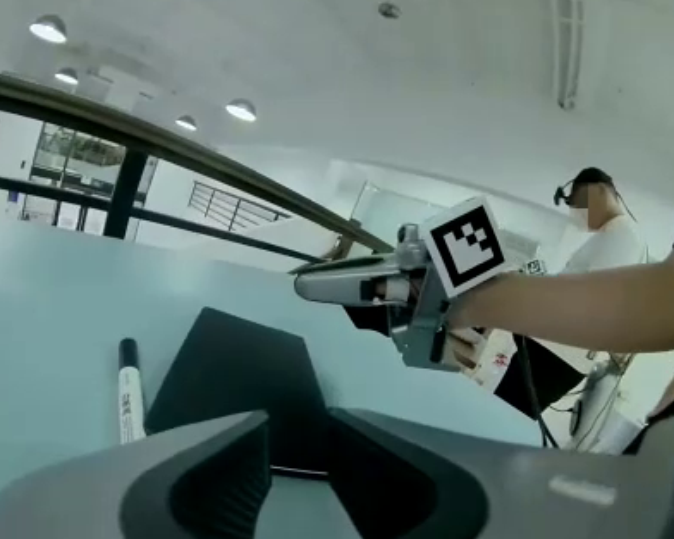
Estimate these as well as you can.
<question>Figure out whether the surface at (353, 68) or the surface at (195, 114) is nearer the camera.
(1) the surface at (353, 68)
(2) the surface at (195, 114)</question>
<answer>1</answer>
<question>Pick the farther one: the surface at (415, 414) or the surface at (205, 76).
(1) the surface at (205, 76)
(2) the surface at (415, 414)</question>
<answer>1</answer>
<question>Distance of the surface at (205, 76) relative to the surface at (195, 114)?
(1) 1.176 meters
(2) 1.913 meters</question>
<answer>1</answer>
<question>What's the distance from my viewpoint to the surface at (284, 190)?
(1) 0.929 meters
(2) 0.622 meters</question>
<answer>1</answer>
